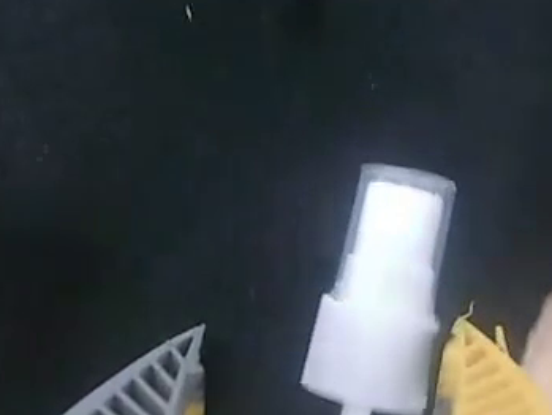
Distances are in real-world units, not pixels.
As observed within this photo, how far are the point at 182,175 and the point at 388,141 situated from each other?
44 millimetres

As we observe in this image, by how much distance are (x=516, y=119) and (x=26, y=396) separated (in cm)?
11.8

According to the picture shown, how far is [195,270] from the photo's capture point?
5.93 inches

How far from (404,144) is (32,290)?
8.4cm

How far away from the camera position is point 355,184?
0.15m

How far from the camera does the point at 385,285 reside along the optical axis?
126mm

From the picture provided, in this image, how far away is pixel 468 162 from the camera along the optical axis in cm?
14.9

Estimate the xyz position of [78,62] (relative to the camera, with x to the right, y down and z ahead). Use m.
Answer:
(-0.042, -0.031, 0.155)

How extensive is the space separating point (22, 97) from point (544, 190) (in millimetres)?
111

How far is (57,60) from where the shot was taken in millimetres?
155

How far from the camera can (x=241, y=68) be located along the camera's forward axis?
0.15m

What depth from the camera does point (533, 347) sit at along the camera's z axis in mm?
146

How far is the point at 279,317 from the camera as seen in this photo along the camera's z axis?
0.15 m

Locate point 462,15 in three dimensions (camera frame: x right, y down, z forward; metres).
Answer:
(0.039, -0.040, 0.151)

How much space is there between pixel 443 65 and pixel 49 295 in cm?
9.6

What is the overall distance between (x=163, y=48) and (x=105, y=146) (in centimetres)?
2.4

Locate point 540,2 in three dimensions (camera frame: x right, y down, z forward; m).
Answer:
(0.055, -0.042, 0.150)

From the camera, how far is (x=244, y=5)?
0.15 meters
